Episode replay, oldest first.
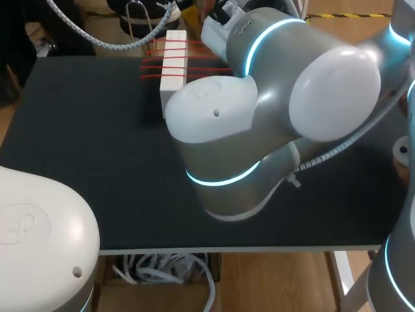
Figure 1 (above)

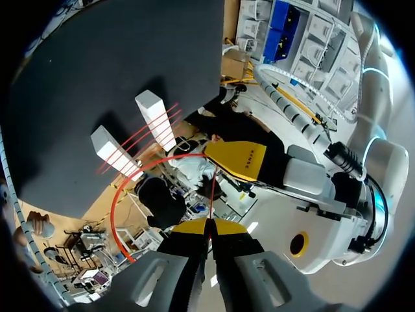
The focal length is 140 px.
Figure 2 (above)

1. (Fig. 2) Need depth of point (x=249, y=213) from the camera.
Measured from the camera, point (x=249, y=213) is 17.2 ft away.
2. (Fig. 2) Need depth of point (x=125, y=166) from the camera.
Point (x=125, y=166) sits 1.5 ft from the camera.
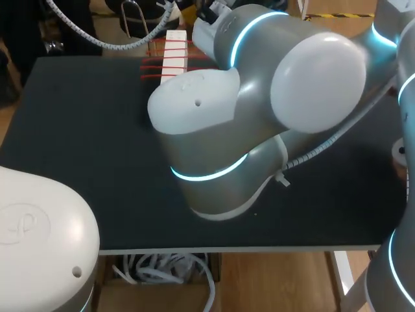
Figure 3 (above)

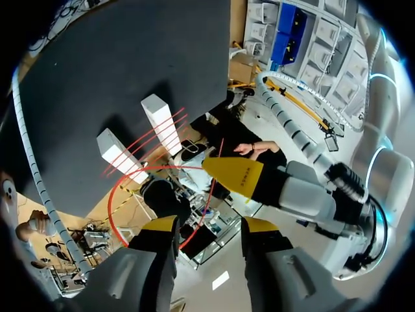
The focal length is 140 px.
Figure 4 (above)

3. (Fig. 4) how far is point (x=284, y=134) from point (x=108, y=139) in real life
A string stretched from point (x=108, y=139) to point (x=284, y=134) would measure 9.5 ft.
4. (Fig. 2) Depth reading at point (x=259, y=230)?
The distance from the camera to point (x=259, y=230) is 10.9 ft.
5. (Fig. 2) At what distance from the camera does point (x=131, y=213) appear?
The distance between the lens and point (x=131, y=213) is 8.3 ft.
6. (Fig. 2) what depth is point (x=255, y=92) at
The distance between the camera and point (x=255, y=92) comes out to 7.4 ft.
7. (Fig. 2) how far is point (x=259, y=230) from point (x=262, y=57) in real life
The segment joining point (x=262, y=57) and point (x=259, y=230) has a length of 13.0 ft.
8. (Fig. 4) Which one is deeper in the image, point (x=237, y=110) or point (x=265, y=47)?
Out of point (x=265, y=47) and point (x=237, y=110), the one further from the camera is point (x=237, y=110).
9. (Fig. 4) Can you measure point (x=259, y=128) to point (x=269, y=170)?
distance from point (x=259, y=128) to point (x=269, y=170) is roughly 10.4 ft
